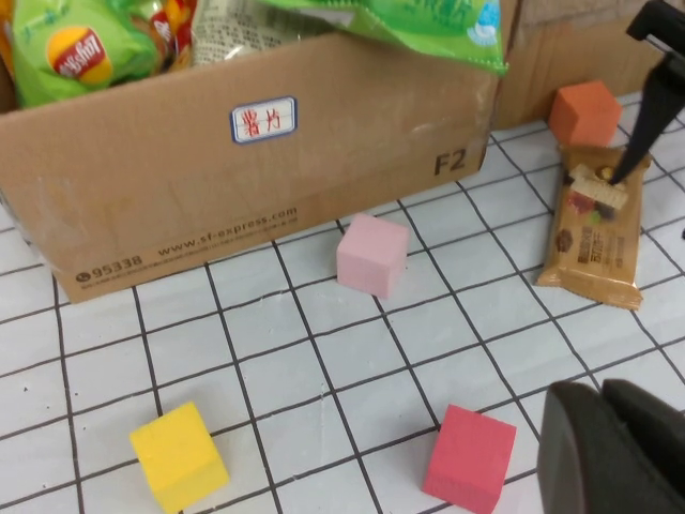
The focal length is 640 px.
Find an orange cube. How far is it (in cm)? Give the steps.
Pixel: (583, 112)
Edges: (550, 111), (621, 114)
Size in the image = √((621 − 550)² + (114 − 111)²) = 71 px
Physical size ≈ 5.2 cm
Distance = focal length × physical size / size in the image = 640 × 5.2 / 71 = 46.9 cm
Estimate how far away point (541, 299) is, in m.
0.42
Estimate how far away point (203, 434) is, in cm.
32.8
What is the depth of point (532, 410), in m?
0.37
